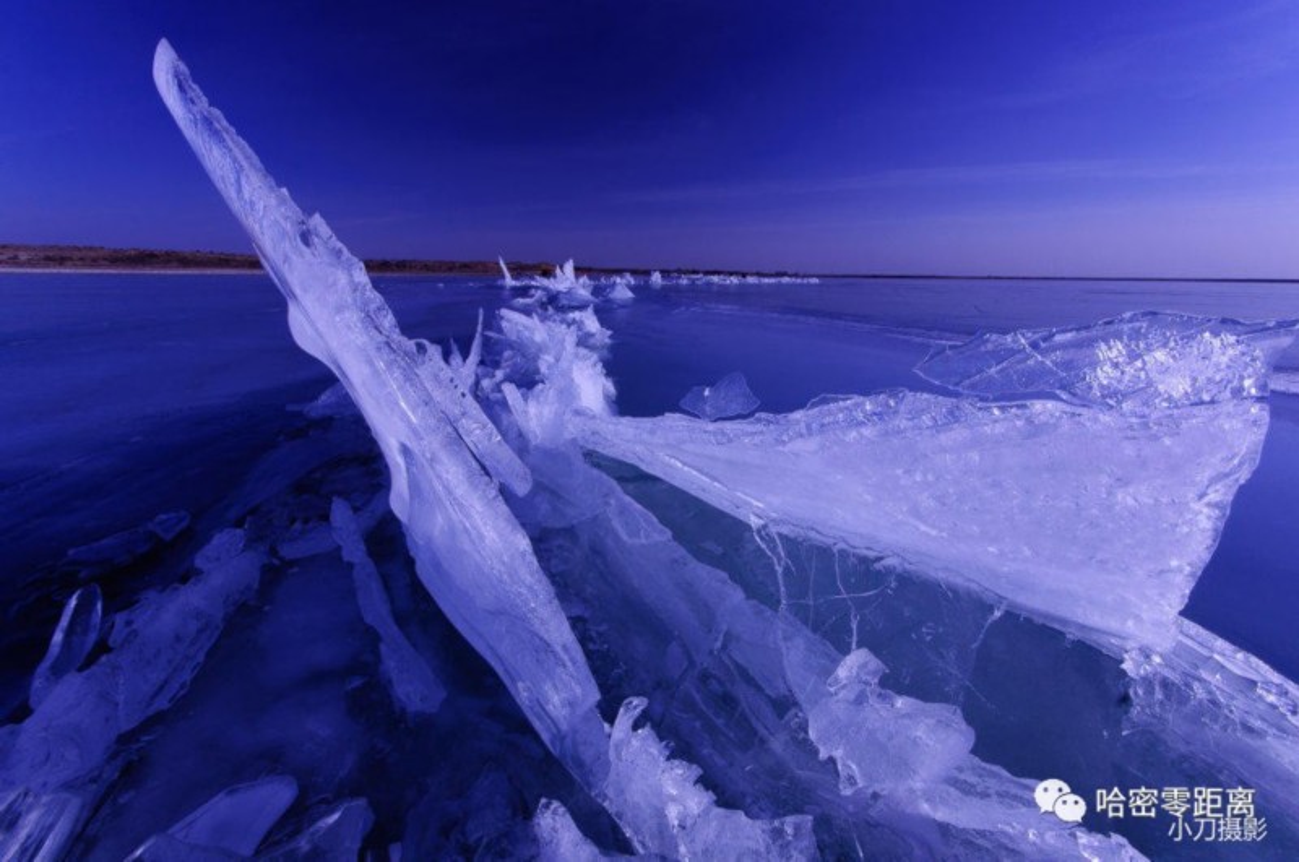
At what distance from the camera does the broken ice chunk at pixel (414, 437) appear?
626 mm

